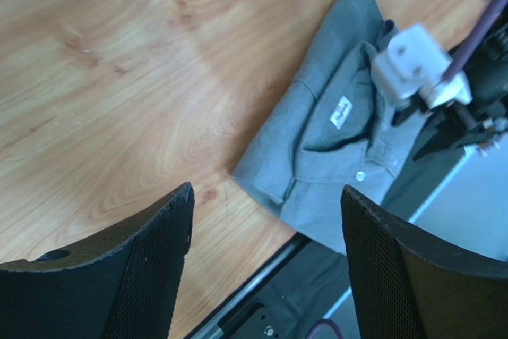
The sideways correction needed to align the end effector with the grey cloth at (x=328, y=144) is 64 millimetres right.
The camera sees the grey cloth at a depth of 370 millimetres.
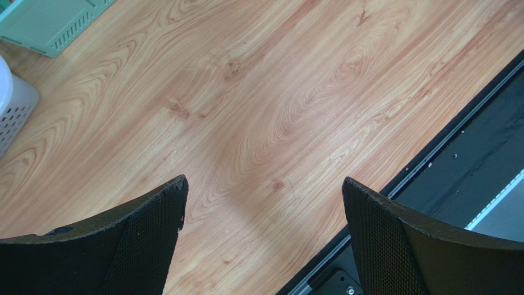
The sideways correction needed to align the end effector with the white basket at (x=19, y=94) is 258 millimetres left.
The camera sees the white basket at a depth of 275 millimetres.
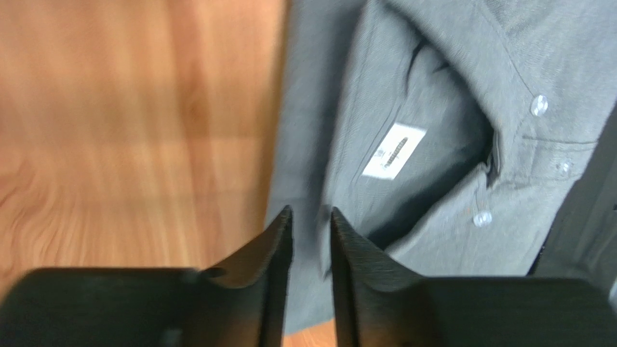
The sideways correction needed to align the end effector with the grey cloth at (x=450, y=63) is 68 millimetres right.
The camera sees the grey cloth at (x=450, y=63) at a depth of 152 millimetres.
